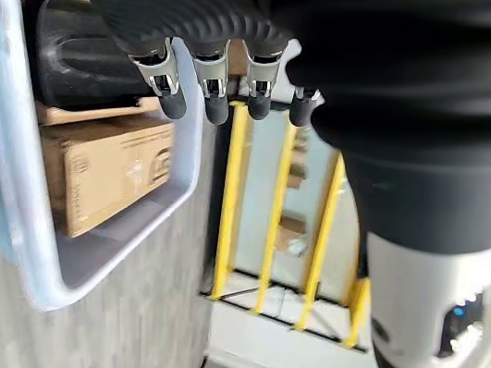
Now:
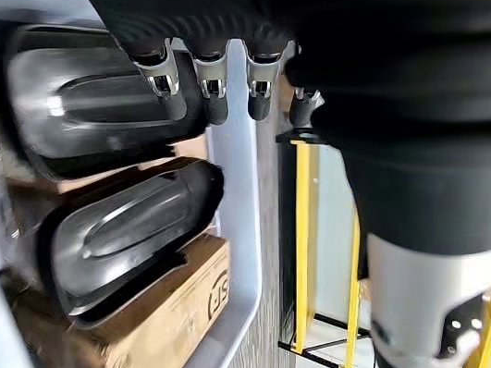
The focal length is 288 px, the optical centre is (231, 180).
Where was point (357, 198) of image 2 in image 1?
on the gripper
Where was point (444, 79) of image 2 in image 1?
on the gripper
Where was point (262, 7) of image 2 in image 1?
on the gripper
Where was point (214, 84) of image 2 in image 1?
on the gripper
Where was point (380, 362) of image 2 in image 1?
on the gripper
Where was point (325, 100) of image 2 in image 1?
on the gripper
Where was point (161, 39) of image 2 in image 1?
on the gripper
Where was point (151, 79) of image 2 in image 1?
on the gripper
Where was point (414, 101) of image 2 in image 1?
on the gripper
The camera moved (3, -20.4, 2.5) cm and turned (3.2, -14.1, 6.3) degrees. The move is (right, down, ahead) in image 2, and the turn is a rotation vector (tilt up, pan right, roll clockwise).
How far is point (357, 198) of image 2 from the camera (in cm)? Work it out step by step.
In image 1: it moves with the camera, so can't triangulate
Estimated depth ~ 6.7 cm
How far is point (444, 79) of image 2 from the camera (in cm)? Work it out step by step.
In image 1: it moves with the camera, so can't triangulate
Estimated depth ~ 4.5 cm
